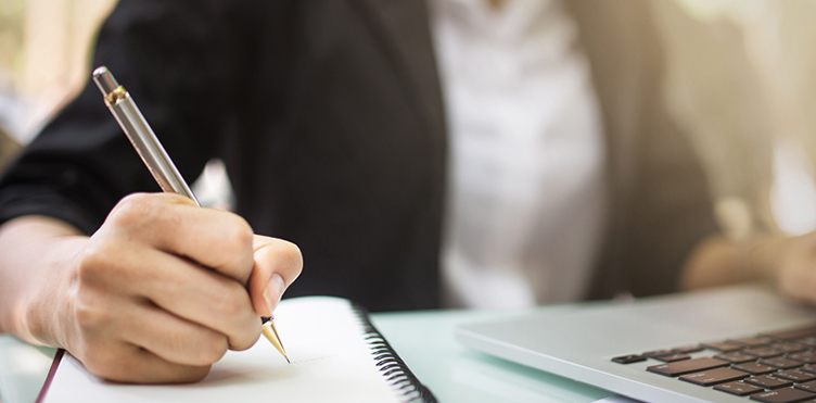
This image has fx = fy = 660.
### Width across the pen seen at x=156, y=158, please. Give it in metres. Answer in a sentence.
A gripper closing on the pen seen at x=156, y=158 needs an opening of about 0.009 m.

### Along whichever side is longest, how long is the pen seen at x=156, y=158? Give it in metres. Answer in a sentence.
The longest measurement of the pen seen at x=156, y=158 is around 0.133 m.

